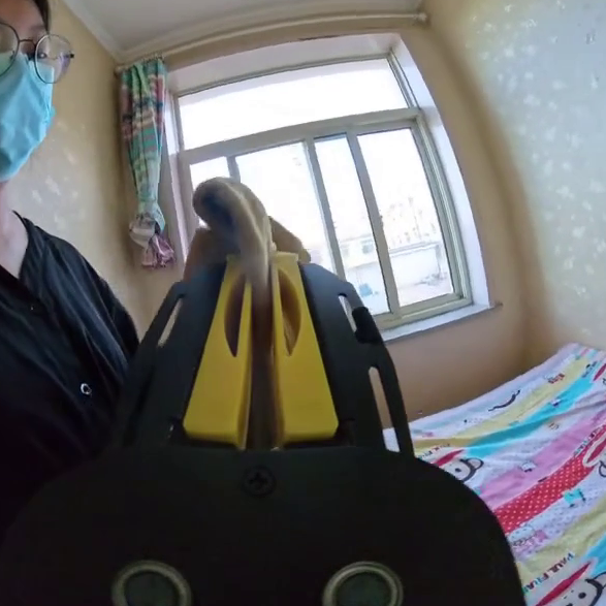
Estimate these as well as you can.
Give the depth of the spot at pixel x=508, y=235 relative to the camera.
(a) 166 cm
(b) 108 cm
a
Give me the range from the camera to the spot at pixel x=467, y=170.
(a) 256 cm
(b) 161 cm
b
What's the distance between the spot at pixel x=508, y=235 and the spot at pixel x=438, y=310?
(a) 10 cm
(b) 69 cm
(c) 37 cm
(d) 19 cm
b
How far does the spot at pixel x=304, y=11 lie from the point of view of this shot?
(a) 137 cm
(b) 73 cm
a
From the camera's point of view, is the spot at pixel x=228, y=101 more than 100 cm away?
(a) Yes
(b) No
a
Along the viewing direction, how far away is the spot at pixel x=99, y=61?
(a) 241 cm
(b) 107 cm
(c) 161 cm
b
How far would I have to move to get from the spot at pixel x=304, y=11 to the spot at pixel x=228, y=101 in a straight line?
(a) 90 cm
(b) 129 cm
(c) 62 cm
a
